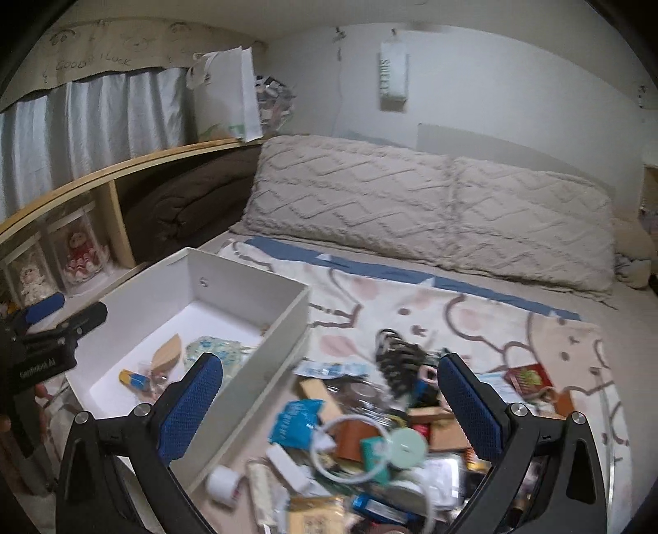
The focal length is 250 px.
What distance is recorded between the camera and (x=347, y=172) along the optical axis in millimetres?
722

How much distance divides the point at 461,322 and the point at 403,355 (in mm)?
191

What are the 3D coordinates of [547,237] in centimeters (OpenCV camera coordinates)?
(65.1, -13.7, 55.2)

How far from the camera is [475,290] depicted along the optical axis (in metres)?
0.49

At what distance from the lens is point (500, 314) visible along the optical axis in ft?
1.36

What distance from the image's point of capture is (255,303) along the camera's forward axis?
0.41m

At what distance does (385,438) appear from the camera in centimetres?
22.3

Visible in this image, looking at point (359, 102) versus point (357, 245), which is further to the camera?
point (359, 102)

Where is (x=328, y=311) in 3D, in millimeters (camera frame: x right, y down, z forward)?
(-5, 54, 475)

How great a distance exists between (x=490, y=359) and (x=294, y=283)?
0.34 meters

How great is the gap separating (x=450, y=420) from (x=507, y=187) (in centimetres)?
71.7

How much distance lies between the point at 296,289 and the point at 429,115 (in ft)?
3.54

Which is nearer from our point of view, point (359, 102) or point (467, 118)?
point (467, 118)

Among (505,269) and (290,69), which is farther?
(290,69)

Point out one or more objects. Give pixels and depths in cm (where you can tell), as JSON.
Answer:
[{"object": "bed", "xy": [473, 304], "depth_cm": 43.9}, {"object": "curtain valance", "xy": [94, 45]}, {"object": "blue packet", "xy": [297, 421], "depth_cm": 25.3}]

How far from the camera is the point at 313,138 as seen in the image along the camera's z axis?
78.0 centimetres

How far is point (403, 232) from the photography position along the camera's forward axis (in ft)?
2.22

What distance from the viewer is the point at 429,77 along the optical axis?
2.648 ft
